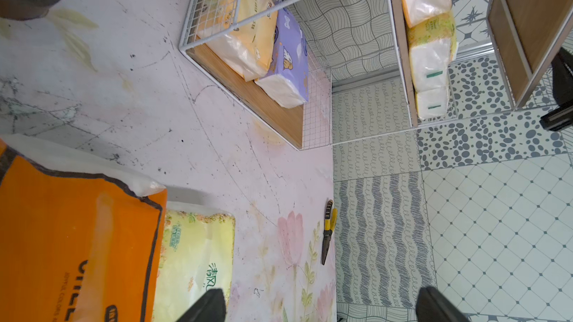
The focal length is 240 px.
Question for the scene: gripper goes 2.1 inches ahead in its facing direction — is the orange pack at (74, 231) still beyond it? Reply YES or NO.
NO
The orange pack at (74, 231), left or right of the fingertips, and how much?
left 121 millimetres
